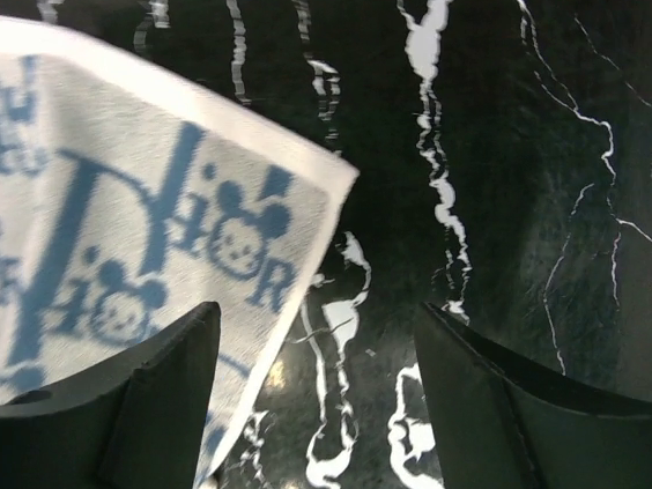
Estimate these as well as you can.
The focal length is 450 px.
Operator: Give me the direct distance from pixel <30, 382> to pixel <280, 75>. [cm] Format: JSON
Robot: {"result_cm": 16.9}
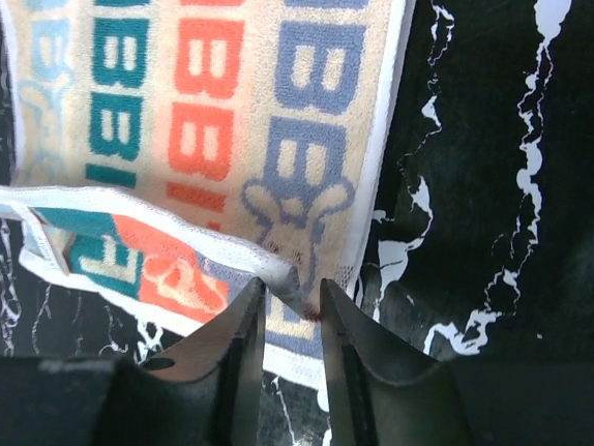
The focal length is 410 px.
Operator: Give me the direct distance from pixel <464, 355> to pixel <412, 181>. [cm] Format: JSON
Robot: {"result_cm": 7.4}
